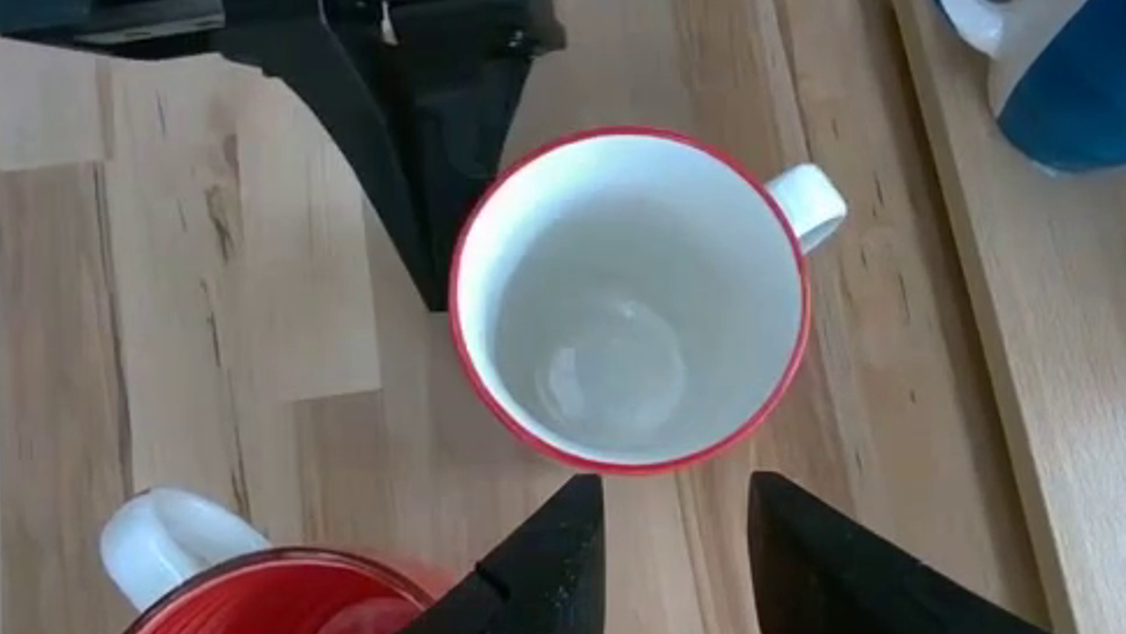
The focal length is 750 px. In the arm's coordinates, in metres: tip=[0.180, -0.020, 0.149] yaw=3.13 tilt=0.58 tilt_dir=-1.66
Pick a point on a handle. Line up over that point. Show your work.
Handle: pixel (806, 191)
Spot straight below the gripper: (616, 531)
Gap right in the picture ≈ 0.043 m
Gap up in the picture ≈ 0.085 m
Picture right, in the arm's axes = (cos(yaw), sin(yaw)) = (cos(3.13), sin(3.13)) = (-1.000, 0.012)
Picture up, in the arm's axes = (-sin(yaw), cos(yaw)) = (-0.012, -1.000)
Move = gap right · picture right + gap up · picture up = 0.043 · (-1.000, 0.012) + 0.085 · (-0.012, -1.000) = (-0.044, -0.084) m
New position = tip + move = (0.180, -0.020) + (-0.044, -0.084) = (0.136, -0.104) m
Length of the move = √((-0.044)² + (-0.084)²) = 0.095 m
Lined up already (within 0.02 m)? 0.095 ≥ 0.02, so no
